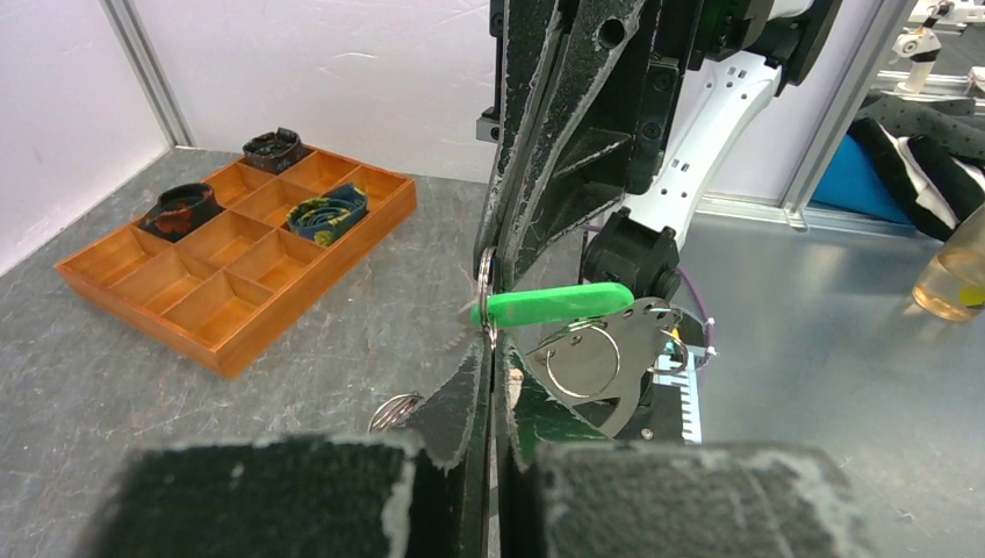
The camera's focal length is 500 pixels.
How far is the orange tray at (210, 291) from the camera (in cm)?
59.3
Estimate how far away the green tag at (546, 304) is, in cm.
14.2
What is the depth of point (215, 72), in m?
0.78
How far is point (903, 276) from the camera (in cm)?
64.8
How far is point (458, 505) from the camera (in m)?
0.05
